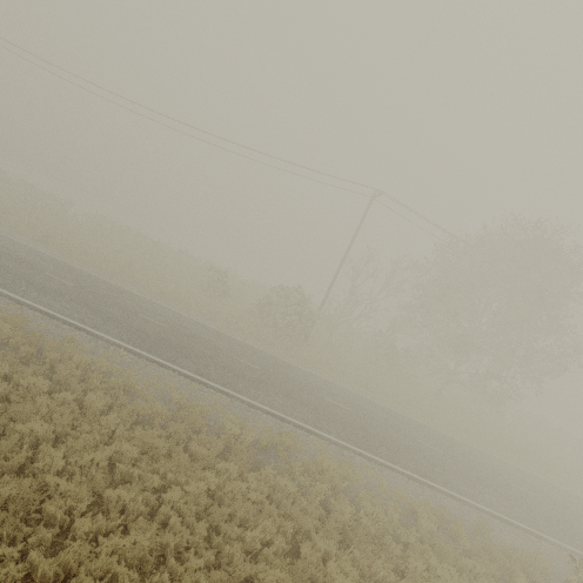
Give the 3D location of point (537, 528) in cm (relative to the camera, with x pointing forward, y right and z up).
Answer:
(1562, 995, -967)

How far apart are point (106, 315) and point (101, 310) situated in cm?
45

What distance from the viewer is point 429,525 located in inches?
469

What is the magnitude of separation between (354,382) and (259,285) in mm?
17062

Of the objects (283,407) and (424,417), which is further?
(424,417)

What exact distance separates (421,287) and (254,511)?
25.6m

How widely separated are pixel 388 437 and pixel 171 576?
1259 cm

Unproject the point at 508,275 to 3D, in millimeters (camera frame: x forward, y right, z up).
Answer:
(25487, 13912, 927)

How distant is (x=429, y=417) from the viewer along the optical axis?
2425cm

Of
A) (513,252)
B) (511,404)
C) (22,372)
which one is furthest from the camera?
(511,404)

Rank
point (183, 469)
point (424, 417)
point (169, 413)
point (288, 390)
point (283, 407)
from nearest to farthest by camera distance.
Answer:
1. point (183, 469)
2. point (169, 413)
3. point (283, 407)
4. point (288, 390)
5. point (424, 417)

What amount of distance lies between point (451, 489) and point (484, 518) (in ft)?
4.57

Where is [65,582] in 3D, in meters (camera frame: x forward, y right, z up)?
(5.84, -3.81, -4.90)

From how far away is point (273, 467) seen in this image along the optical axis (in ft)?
37.8

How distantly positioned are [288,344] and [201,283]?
437 inches

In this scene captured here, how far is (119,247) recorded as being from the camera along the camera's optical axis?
30.7 metres

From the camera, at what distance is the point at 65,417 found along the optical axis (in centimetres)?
867

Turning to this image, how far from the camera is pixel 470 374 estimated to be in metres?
26.8

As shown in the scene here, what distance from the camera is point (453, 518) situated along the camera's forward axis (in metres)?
13.6

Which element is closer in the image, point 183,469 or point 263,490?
point 183,469

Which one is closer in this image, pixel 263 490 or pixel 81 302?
pixel 263 490

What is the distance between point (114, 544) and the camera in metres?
6.43
